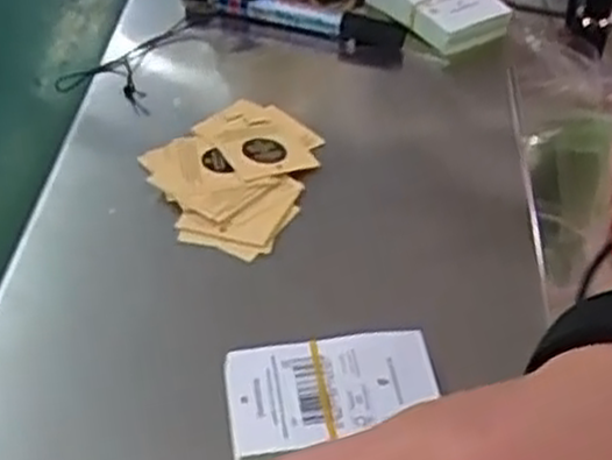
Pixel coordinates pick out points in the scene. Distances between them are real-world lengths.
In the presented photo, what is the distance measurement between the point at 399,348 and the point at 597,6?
72.8cm

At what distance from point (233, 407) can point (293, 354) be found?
0.032m

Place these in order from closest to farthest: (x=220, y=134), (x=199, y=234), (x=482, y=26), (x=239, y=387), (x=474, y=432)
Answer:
(x=474, y=432) → (x=239, y=387) → (x=199, y=234) → (x=220, y=134) → (x=482, y=26)

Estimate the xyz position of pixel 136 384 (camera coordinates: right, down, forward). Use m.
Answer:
(-0.158, 0.145, 0.859)

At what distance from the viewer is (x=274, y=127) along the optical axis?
1.586 feet

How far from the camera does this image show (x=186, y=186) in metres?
0.440

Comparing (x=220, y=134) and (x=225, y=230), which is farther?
(x=220, y=134)

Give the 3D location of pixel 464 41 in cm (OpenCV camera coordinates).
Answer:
(9.4, -11.2, 54.9)

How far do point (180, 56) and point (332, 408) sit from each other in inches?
10.85

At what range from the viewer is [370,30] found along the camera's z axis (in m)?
0.540

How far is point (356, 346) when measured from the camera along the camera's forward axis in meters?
0.368

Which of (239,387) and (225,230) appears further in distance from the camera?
(225,230)

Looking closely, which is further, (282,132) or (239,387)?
(282,132)

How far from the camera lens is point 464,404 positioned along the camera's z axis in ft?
0.846

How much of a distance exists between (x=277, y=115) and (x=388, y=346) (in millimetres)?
169

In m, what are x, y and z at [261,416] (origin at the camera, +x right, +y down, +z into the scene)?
(-0.017, 0.069, 0.345)

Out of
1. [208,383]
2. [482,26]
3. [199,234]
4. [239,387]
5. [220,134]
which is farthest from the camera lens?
[208,383]

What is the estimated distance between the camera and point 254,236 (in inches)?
16.87

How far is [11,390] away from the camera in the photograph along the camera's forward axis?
830mm

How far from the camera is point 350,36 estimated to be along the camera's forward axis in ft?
1.777

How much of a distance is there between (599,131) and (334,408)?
488 millimetres

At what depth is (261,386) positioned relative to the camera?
0.354 meters

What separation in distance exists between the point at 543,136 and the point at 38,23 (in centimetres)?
69.7
